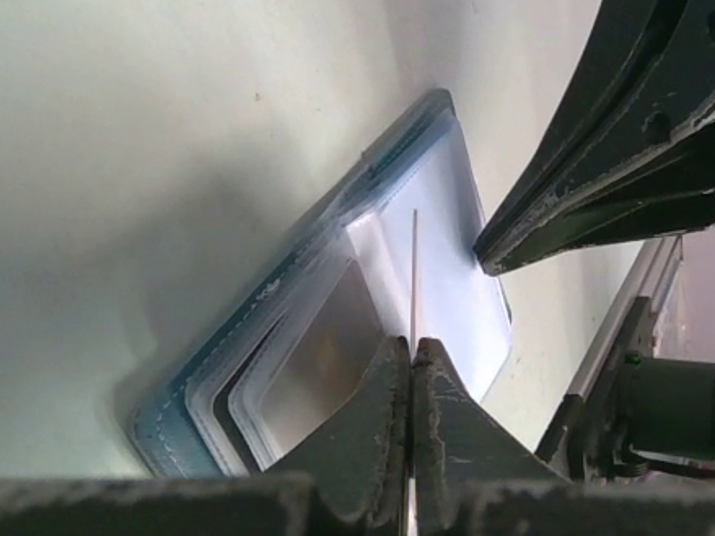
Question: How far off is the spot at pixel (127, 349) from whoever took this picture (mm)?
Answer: 138

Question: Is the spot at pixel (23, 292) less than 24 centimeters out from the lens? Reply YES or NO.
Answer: YES.

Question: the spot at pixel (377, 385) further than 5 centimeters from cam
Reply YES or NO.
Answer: YES.

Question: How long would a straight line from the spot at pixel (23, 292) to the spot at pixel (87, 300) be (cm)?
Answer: 1.2

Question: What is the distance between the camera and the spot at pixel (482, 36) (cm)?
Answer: 27.5

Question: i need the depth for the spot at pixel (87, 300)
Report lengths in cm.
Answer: 13.0

